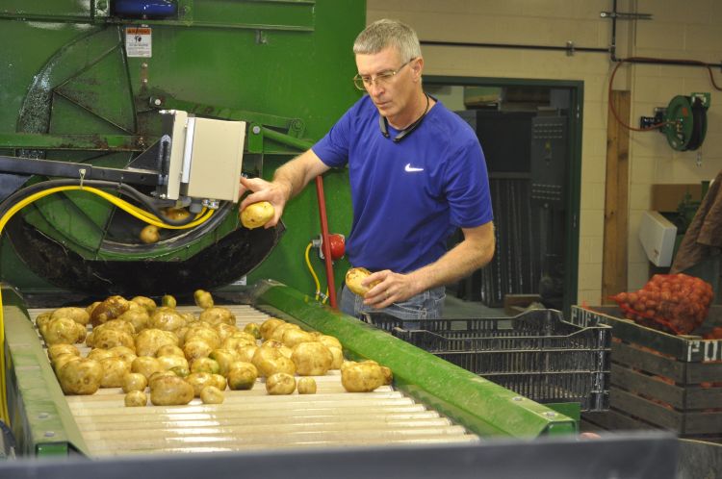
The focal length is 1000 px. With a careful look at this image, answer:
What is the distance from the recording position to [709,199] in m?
6.34

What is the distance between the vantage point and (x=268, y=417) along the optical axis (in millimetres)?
2020

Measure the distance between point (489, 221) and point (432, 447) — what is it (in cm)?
229

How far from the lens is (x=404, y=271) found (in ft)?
10.7

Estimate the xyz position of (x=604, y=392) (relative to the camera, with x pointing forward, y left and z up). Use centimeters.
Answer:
(254, -61, -39)

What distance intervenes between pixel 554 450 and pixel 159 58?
2821 millimetres

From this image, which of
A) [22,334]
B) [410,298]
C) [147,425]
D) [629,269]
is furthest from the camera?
[629,269]

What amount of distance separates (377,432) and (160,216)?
0.93 m

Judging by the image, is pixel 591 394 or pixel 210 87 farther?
pixel 210 87

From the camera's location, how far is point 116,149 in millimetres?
3252

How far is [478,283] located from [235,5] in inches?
215

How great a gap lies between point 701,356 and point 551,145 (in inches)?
163

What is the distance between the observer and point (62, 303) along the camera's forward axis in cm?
337

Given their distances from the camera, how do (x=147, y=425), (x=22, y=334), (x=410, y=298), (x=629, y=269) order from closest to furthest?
1. (x=147, y=425)
2. (x=22, y=334)
3. (x=410, y=298)
4. (x=629, y=269)

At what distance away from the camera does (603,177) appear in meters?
7.49

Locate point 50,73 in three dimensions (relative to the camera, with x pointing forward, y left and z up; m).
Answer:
(3.38, 1.05, 0.56)

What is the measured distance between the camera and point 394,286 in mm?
2951

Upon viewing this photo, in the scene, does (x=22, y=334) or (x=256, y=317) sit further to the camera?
(x=256, y=317)

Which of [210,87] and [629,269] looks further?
[629,269]

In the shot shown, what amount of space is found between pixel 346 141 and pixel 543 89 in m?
5.78

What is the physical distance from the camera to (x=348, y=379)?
2.27 meters

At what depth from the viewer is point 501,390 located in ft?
6.42

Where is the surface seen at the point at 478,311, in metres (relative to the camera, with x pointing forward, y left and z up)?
(8.23, -0.97, -0.59)
